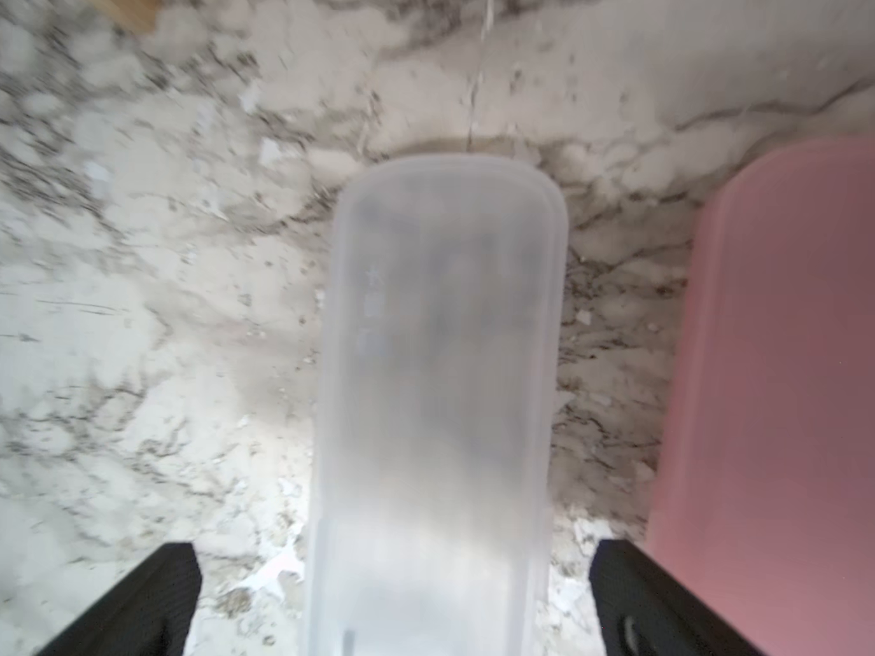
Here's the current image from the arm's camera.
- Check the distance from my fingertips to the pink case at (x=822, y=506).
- 12.6 centimetres
